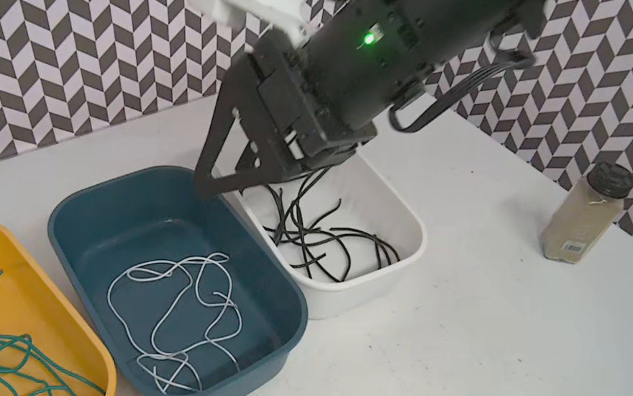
From where this photo was taken, how far away is the surface at <2, 374>, in inches? Digits only.
=> 14
I need the actual distance from the surface at <2, 374> to the surface at <16, 59>, not the on-screen one. (Unit: inches) Digits only.
=> 14
Is the distance from the camera to the surface at <280, 382> smaller than the distance from the camera to the surface at <157, 240>?
=> Yes
distance from camera to the surface at <16, 59>, in inches? Digits only.
=> 22
Give me the range from the camera to the surface at <183, 128>. (Unit: inches) Digits only.
=> 27
